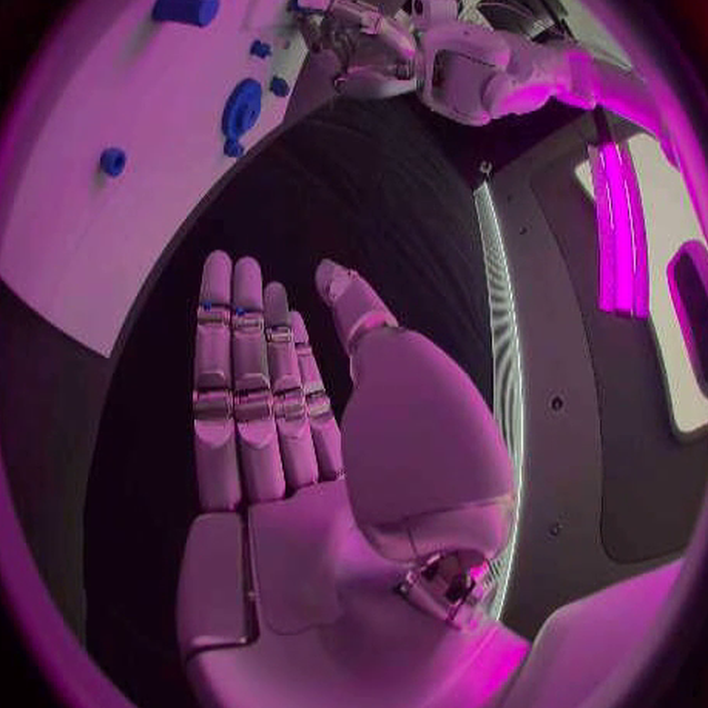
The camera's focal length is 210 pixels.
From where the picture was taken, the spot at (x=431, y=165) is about 1551 millimeters away.
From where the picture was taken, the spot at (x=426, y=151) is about 1590 millimeters away.
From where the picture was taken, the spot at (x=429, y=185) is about 1403 millimeters away.
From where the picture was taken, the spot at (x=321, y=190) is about 785 millimeters away.
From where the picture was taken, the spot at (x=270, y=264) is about 619 millimeters away.
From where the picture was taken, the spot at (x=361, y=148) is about 1019 millimeters away.
